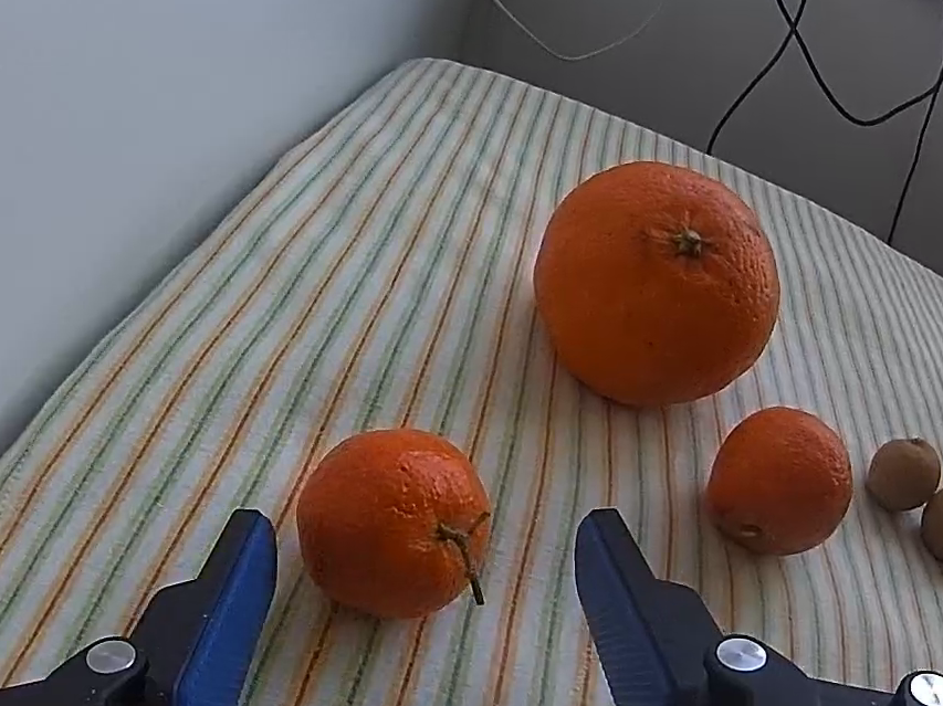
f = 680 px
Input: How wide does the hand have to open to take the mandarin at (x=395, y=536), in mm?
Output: Around 35 millimetres, I'd say.
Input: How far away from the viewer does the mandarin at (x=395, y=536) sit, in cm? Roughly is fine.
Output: That's 11 centimetres.
